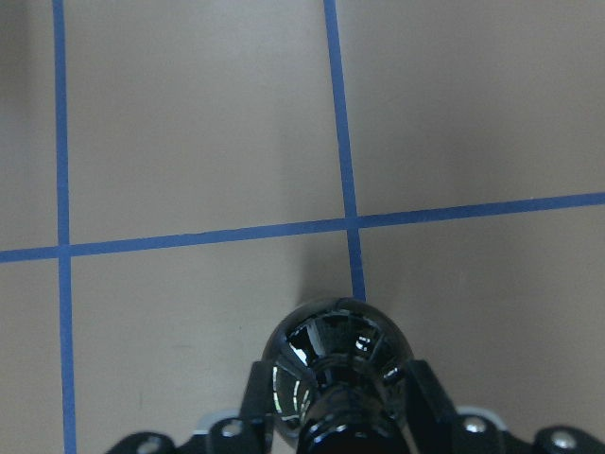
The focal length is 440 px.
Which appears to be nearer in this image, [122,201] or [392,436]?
[392,436]

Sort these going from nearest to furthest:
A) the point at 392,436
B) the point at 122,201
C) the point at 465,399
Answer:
the point at 392,436 < the point at 465,399 < the point at 122,201

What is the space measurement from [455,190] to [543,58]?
0.137m

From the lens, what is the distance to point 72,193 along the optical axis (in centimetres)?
37.2

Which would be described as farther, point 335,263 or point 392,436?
point 335,263

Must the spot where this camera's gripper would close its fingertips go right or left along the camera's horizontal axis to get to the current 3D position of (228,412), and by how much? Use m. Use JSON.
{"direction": "left", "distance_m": 0.074}

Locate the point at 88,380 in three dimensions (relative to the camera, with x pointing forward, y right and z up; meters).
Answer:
(0.354, -0.177, -0.125)

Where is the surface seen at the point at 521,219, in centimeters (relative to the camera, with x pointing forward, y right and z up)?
(35.4, 17.4, 0.5)

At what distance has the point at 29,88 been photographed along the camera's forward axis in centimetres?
38.4

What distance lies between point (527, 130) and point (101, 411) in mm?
416

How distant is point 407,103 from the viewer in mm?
369

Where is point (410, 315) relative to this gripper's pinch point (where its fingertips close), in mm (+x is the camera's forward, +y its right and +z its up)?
(189, 71, -13)

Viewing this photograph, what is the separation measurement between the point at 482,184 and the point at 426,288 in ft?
0.317

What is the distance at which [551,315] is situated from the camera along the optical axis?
0.345 m

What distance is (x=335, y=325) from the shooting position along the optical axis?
0.185 meters

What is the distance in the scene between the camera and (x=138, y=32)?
15.19 inches

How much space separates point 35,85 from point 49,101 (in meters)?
0.021

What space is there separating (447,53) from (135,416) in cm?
39.5

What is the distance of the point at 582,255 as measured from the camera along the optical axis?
34.9 cm

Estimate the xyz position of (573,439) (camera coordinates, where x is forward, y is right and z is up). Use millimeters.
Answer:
(101, 62, -50)

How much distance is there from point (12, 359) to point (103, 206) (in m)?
0.145

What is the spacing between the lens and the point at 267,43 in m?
0.379

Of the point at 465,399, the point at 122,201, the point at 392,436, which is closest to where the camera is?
the point at 392,436

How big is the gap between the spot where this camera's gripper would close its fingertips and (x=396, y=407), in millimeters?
39

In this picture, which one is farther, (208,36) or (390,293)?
(208,36)

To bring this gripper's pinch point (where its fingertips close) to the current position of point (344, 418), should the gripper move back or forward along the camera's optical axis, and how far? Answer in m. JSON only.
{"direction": "back", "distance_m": 0.050}

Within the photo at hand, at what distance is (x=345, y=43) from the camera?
0.376 m
